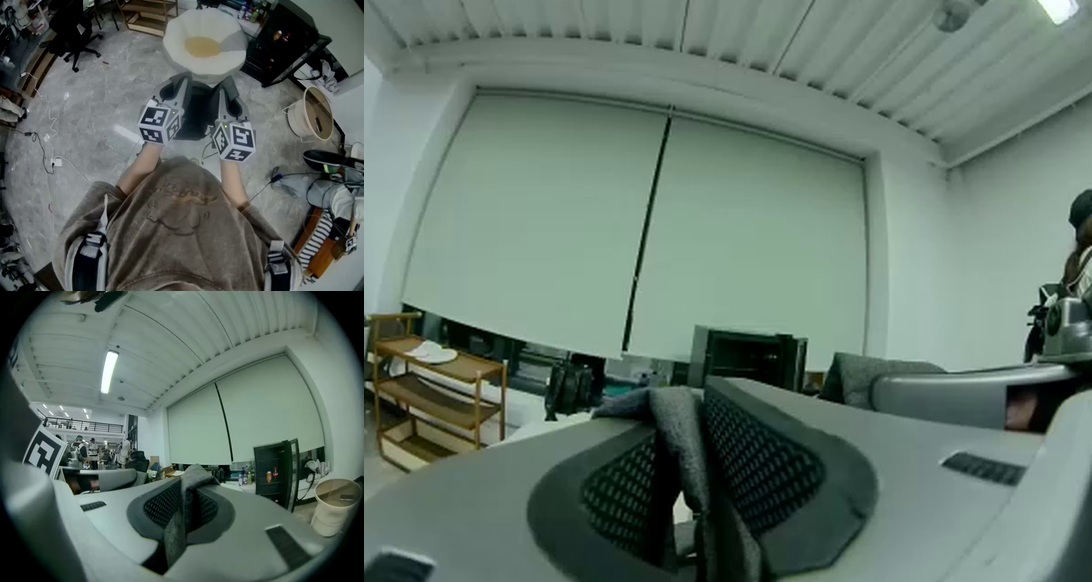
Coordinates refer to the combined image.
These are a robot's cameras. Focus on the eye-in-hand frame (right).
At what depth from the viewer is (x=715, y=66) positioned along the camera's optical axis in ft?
5.153

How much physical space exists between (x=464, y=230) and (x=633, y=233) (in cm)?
121.4

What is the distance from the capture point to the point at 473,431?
86.2 cm

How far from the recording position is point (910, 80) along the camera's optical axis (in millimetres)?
1514

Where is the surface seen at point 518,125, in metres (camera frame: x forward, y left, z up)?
(1.434, 1.539, 1.182)

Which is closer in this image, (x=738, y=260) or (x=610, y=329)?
(x=610, y=329)

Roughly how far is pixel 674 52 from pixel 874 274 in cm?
225.3

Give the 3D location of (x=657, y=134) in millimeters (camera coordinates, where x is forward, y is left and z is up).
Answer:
(1703, 494, 1114)

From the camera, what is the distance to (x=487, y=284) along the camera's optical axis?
4.502ft

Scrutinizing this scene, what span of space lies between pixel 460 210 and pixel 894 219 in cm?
322.3

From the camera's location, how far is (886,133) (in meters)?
1.961

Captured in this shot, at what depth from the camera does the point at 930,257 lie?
2.036 meters

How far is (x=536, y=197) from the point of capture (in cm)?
147.3

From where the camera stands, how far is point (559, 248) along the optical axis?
1509 mm

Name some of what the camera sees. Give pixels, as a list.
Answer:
- grey backpack strap (704,483)

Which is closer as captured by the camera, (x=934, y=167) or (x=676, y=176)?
(x=676, y=176)

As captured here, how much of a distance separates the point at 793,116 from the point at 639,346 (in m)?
1.936
